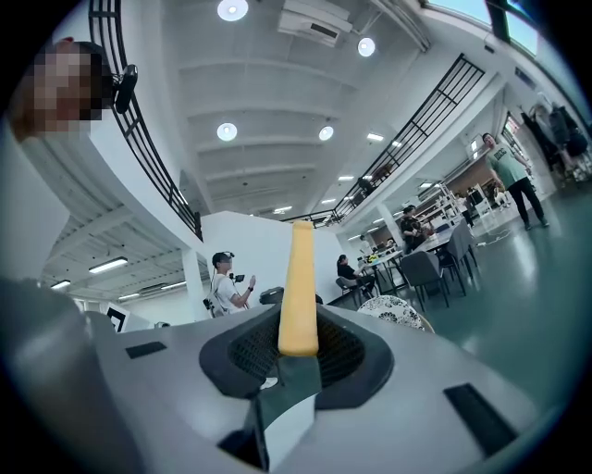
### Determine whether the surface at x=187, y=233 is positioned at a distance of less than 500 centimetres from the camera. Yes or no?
yes

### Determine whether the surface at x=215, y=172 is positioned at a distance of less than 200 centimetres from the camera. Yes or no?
no

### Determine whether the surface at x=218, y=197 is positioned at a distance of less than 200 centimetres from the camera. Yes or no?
no

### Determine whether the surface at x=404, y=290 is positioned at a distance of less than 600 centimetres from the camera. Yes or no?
yes

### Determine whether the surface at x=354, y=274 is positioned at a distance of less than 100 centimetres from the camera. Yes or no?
no

